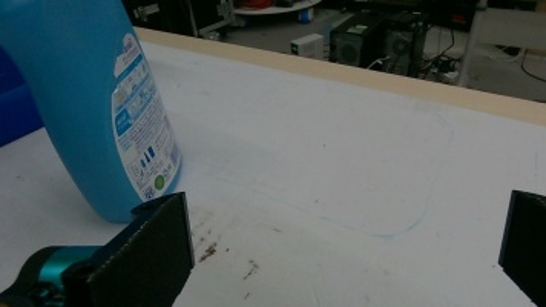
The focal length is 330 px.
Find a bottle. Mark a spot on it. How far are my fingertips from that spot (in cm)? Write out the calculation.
Where the fingertips would meet: at (335, 203), depth ≈ 11.2 cm
Bottle: at (69, 40), depth ≈ 16.6 cm
Forward = object depth - fingertip depth = 16.6 - 11.2 = 5.4 cm
Right of the fingertips ≈ -12.9 cm
Down from the fingertips ≈ -7.9 cm
Distance = √(forward² + right² + down²) = √(5.4² + (-12.9)² + (-7.9)²) = 16.1 cm
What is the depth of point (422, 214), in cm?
24.3
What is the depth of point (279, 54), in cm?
48.8
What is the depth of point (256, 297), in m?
0.198
